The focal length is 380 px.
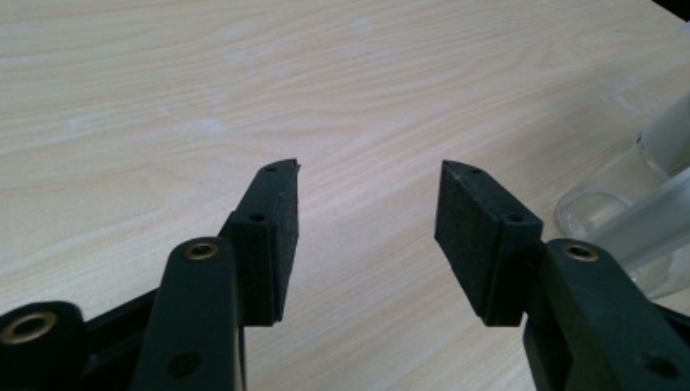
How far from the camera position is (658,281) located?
191mm

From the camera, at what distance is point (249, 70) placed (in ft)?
0.839

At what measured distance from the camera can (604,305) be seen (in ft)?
0.198

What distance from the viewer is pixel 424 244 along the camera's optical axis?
8.05 inches

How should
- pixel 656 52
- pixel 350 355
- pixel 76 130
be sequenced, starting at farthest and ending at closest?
pixel 656 52
pixel 76 130
pixel 350 355

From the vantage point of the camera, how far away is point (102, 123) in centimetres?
20.7

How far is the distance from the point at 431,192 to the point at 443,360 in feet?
0.310

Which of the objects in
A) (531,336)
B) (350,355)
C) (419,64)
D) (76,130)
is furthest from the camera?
(419,64)

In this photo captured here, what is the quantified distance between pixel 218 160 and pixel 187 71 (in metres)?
0.077

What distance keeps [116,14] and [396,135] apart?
0.704 feet

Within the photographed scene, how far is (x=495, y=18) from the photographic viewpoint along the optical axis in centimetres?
37.0

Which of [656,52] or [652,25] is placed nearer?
[656,52]

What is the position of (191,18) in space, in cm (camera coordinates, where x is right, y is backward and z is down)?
(-11.4, -27.5, -13.1)

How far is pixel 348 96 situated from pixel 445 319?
15.8 centimetres

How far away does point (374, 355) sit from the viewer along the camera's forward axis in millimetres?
167

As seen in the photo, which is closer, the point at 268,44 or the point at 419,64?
the point at 268,44

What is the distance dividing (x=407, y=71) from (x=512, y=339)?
0.200 metres

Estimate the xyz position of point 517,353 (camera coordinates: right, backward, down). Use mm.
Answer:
(83, -181, 76)

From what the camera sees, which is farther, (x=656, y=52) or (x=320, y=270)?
(x=656, y=52)

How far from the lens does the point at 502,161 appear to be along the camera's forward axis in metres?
0.254

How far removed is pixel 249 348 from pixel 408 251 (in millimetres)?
92

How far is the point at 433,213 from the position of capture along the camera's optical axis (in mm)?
217

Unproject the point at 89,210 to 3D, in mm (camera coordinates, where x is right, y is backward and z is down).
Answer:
(-122, -178, 7)
